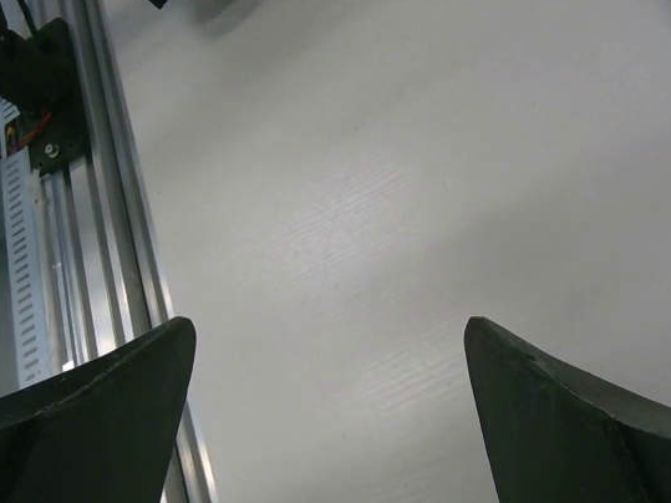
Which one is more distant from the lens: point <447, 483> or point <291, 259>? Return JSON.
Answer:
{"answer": "point <291, 259>"}
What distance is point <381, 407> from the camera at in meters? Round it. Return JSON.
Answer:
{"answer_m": 0.31}
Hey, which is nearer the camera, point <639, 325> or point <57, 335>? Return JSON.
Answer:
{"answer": "point <639, 325>"}
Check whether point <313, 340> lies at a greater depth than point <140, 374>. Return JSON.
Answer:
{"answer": true}
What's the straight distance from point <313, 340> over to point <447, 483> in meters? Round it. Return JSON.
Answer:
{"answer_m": 0.13}
